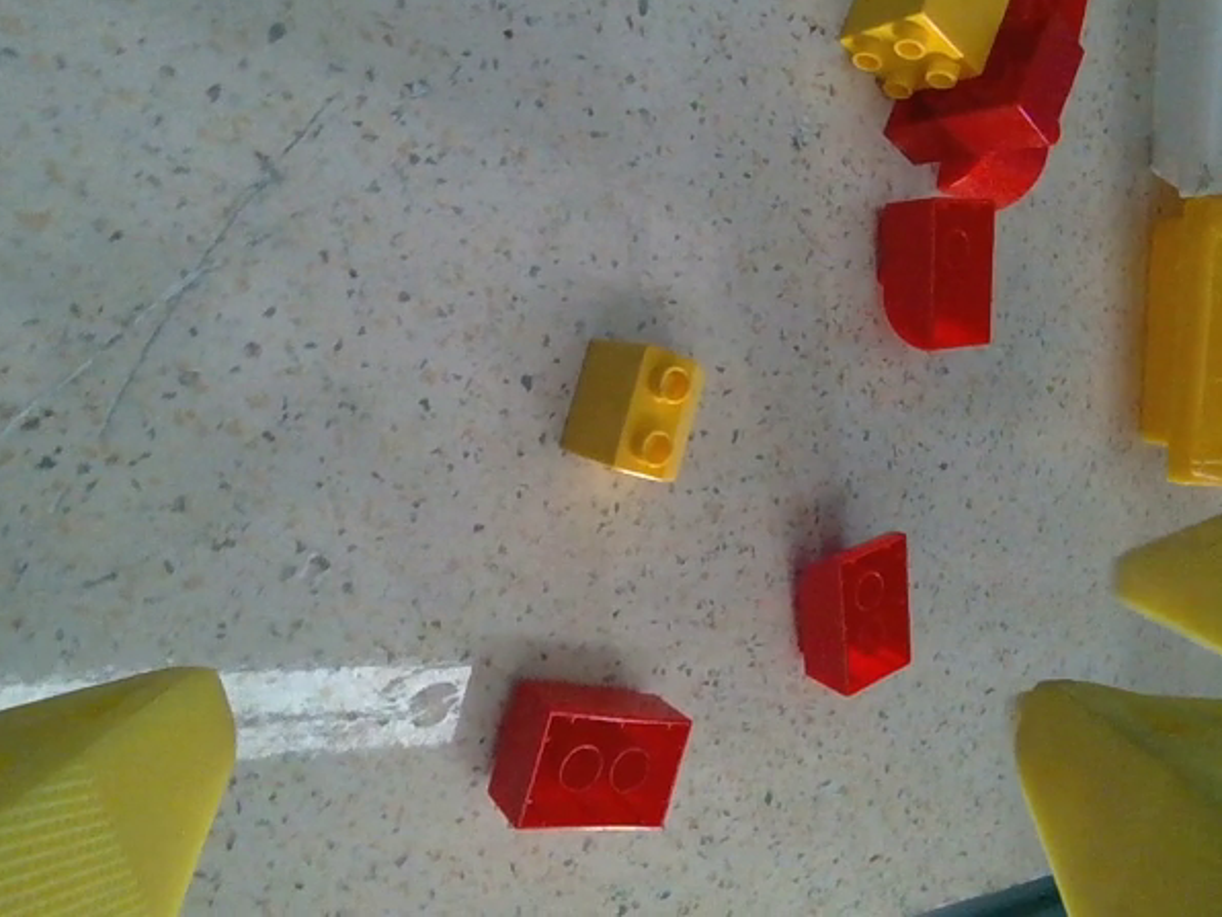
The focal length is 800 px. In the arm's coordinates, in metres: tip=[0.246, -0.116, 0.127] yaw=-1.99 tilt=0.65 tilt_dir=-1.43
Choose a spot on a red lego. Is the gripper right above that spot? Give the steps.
Red lego: at (591, 753)
Going straight down, the gripper lands at: (358, 507)
Gap right in the picture ≈ 0.052 m
Gap up in the picture ≈ -0.069 m
Picture right, in the arm's axes = (cos(yaw), sin(yaw)) = (cos(-1.99), sin(-1.99)) = (-0.407, -0.913)
Picture up, in the arm's axes = (-sin(yaw), cos(yaw)) = (0.913, -0.407)
Move = gap right × picture right + gap up × picture up = 0.052 × (-0.407, -0.913) + (-0.069) × (0.913, -0.407) = (-0.084, -0.019) m
Goal = tip + move = (0.246, -0.116) + (-0.084, -0.019) = (0.162, -0.135) m
Length of the move = √((-0.084)² + (-0.019)²) = 0.086 m
Lined up (within 0.02 m)? 0.086 ≥ 0.02, so no
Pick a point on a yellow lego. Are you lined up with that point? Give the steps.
Yellow lego: at (636, 394)
Going straight down, the gripper lands at: (358, 507)
Gap right in the picture ≈ 0.060 m
Gap up in the picture ≈ 0.027 m
Picture right, in the arm's axes = (cos(yaw), sin(yaw)) = (cos(-1.99), sin(-1.99)) = (-0.407, -0.913)
Picture up, in the arm's axes = (-sin(yaw), cos(yaw)) = (0.913, -0.407)
Move = gap right × picture right + gap up × picture up = 0.060 × (-0.407, -0.913) + 0.027 × (0.913, -0.407) = (0.000, -0.066) m
Goal = tip + move = (0.246, -0.116) + (0.000, -0.066) = (0.246, -0.182) m
Length of the move = √(0.000² + (-0.066)²) = 0.066 m
Lined up (within 0.02 m)? 0.066 ≥ 0.02, so no
